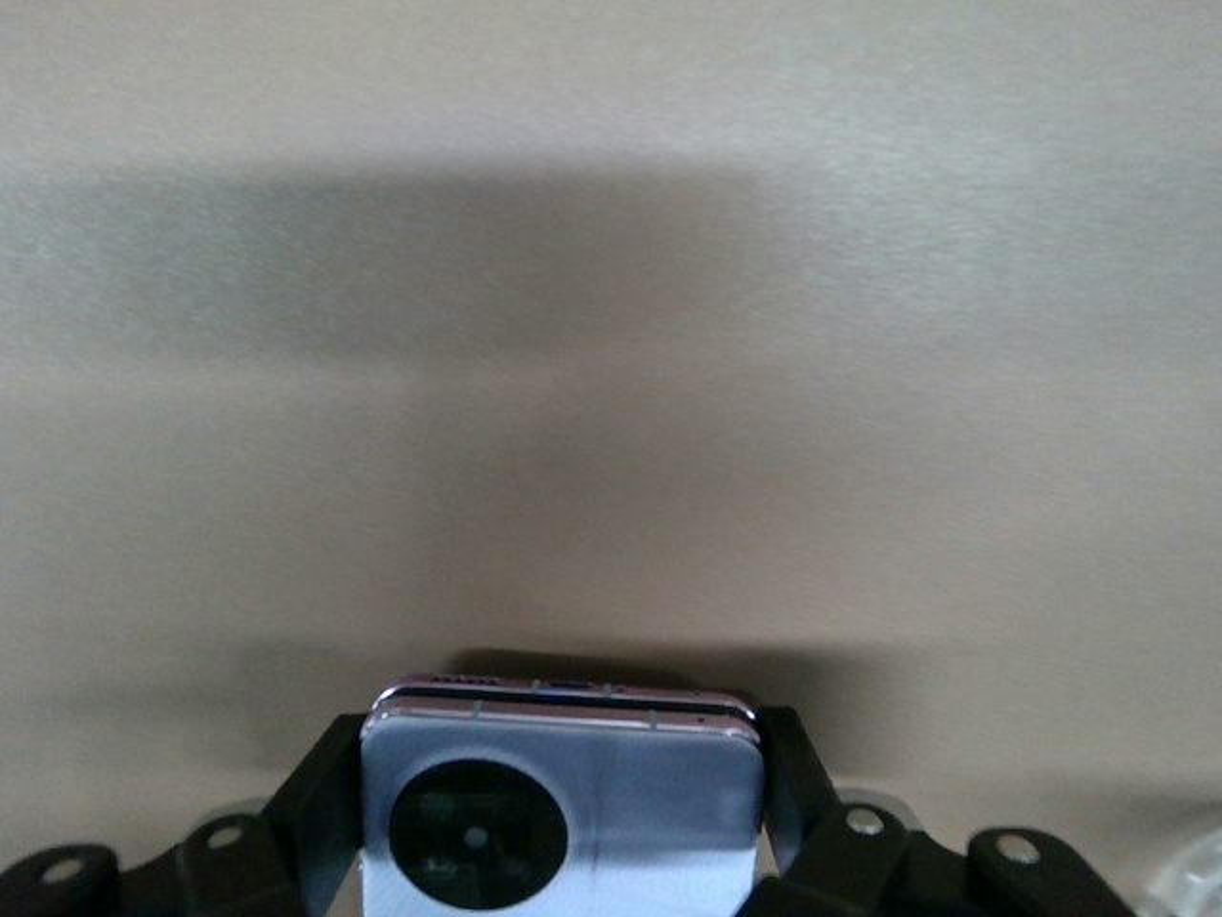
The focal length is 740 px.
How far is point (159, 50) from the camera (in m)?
0.119
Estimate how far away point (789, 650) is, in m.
0.145
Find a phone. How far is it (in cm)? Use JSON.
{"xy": [524, 797], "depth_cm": 12.5}
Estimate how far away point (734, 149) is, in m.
0.119
